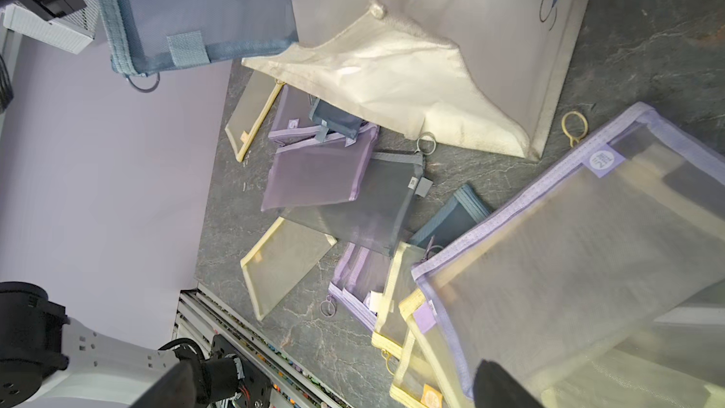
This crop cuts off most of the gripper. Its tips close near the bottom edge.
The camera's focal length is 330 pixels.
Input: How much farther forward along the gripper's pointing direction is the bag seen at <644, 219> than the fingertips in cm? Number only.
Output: 15.6
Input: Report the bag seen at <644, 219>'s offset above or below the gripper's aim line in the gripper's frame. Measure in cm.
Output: 3.7 down
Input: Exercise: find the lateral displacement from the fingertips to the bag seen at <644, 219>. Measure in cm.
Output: 23.8 to the right
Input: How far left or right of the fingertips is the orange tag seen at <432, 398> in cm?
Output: 9.6 to the right
